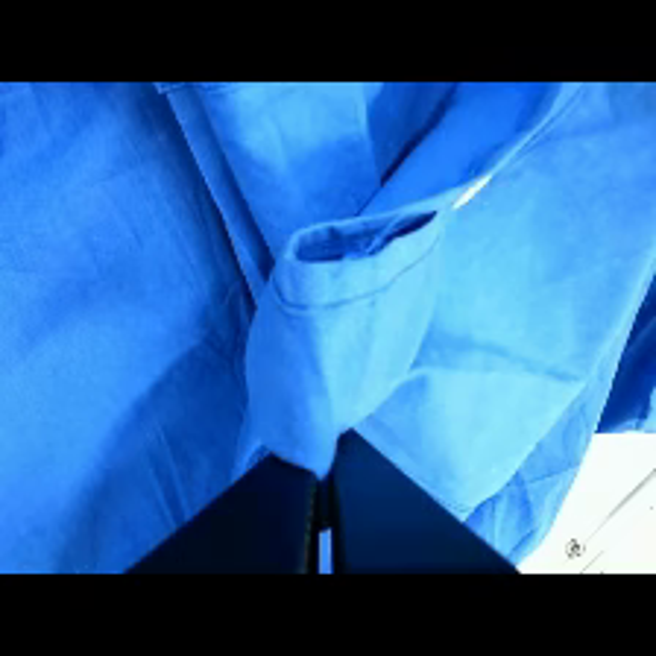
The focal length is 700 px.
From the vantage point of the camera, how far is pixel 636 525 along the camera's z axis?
1.395 ft

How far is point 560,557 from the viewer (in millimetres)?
408

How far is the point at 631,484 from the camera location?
410 millimetres
